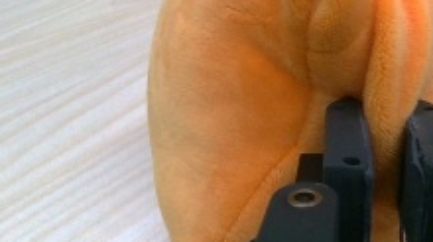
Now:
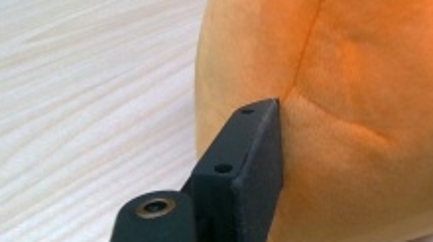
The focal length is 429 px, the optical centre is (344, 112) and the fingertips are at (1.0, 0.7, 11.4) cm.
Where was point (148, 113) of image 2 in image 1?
[105, 123]
